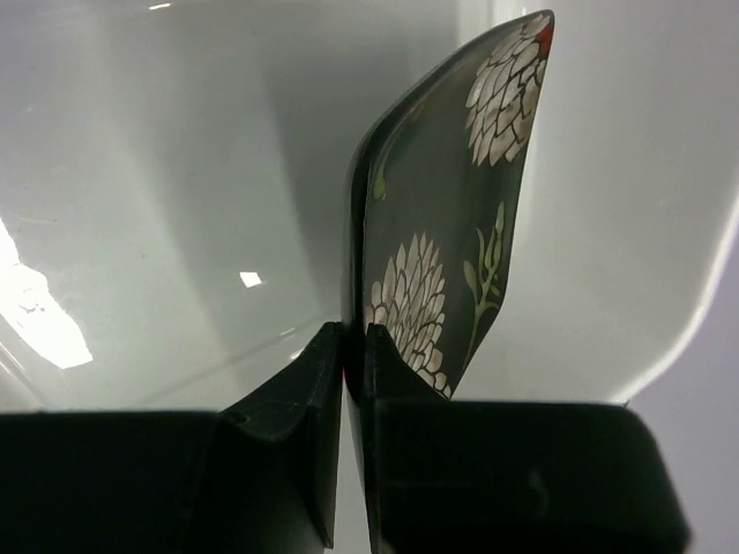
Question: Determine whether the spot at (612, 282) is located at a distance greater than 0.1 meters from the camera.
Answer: Yes.

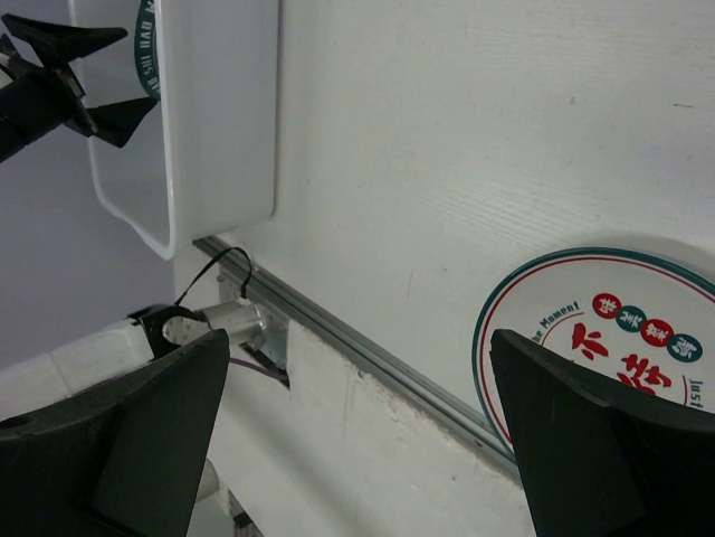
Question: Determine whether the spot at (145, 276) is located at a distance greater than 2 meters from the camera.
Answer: No.

